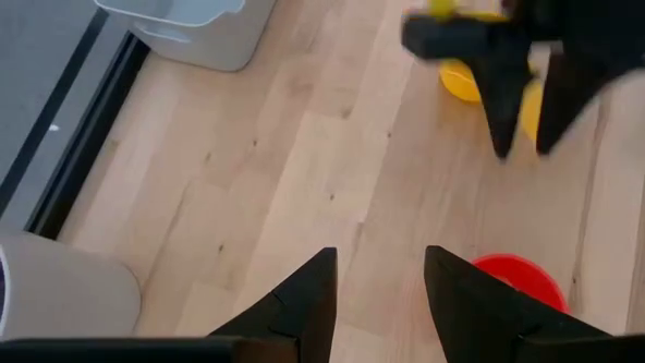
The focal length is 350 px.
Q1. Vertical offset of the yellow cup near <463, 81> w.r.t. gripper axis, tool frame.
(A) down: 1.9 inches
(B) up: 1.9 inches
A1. B

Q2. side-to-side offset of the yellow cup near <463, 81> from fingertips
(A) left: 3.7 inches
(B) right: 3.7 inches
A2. B

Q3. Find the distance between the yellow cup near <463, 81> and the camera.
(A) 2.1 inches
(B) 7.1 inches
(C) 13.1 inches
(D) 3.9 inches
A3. C

